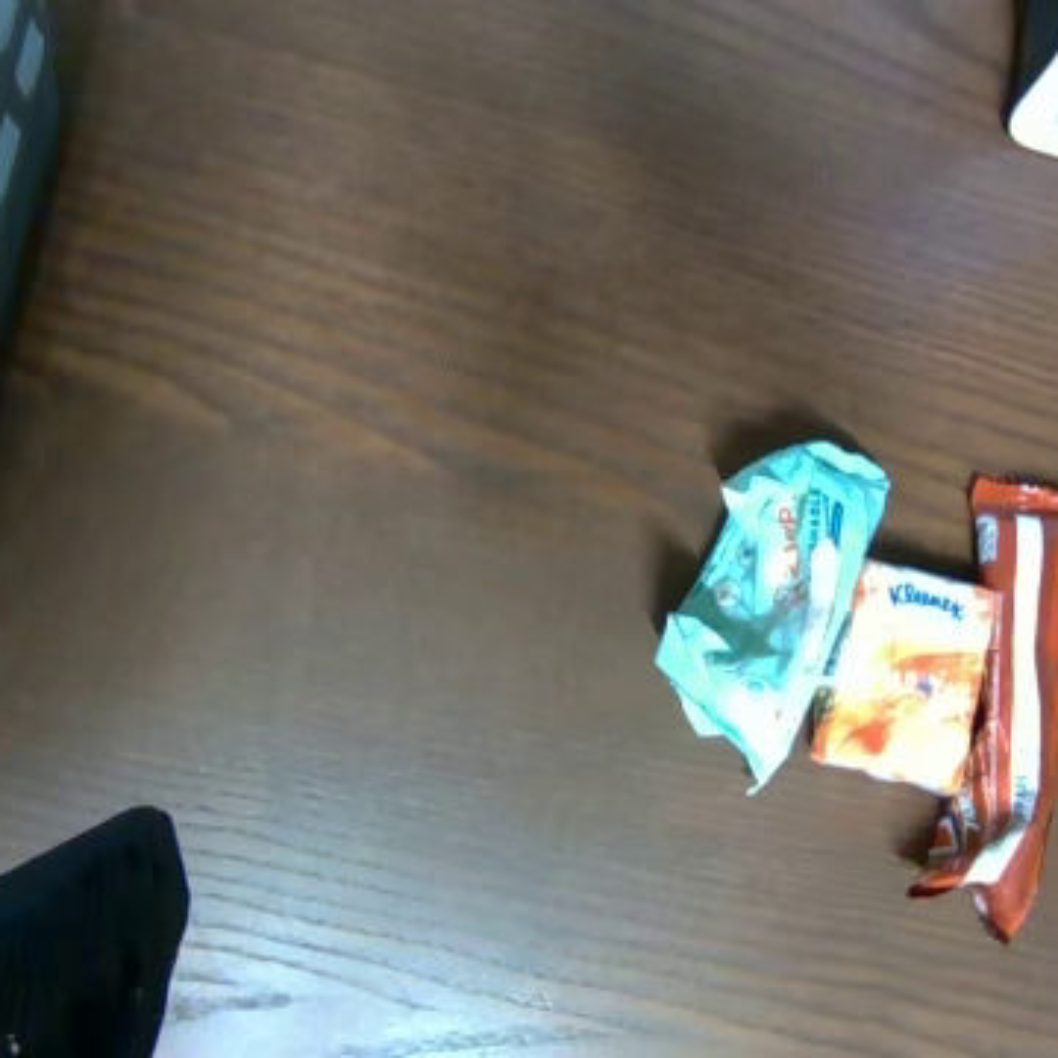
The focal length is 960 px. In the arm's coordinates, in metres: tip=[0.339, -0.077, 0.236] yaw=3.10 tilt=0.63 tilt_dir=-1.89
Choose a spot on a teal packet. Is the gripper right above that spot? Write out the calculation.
Teal packet: at (750, 633)
Going straight down, the gripper lands at: (485, 729)
Gap right in the picture: about 0.083 m
Gap up in the picture: about 0.033 m
Picture right, in the arm's axes = (cos(yaw), sin(yaw)) = (cos(3.10), sin(3.10)) = (-0.999, 0.042)
Picture up, in the arm's axes = (-sin(yaw), cos(yaw)) = (-0.042, -0.999)
Move = gap right * picture right + gap up * picture up = 0.083 * (-0.999, 0.042) + 0.033 * (-0.042, -0.999) = (-0.084, -0.029) m
Target = tip + move = (0.339, -0.077) + (-0.084, -0.029) = (0.255, -0.106) m
Length of the move = sqrt((-0.084)^2 + (-0.029)^2) = 0.089 m
Lined up (within 0.02 m)? 0.089 >= 0.02, so no
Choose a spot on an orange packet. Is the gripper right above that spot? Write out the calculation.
Orange packet: at (1038, 539)
Going straight down, the gripper lands at: (485, 729)
Gap right in the picture: about 0.199 m
Gap up in the picture: about 0.070 m
Picture right, in the arm's axes = (cos(yaw), sin(yaw)) = (cos(3.10), sin(3.10)) = (-0.999, 0.042)
Picture up, in the arm's axes = (-sin(yaw), cos(yaw)) = (-0.042, -0.999)
Move = gap right * picture right + gap up * picture up = 0.199 * (-0.999, 0.042) + 0.070 * (-0.042, -0.999) = (-0.202, -0.062) m
Target = tip + move = (0.339, -0.077) + (-0.202, -0.062) = (0.137, -0.139) m
Length of the move = sqrt((-0.202)^2 + (-0.062)^2) = 0.211 m
Lined up (within 0.02 m)? 0.211 >= 0.02, so no
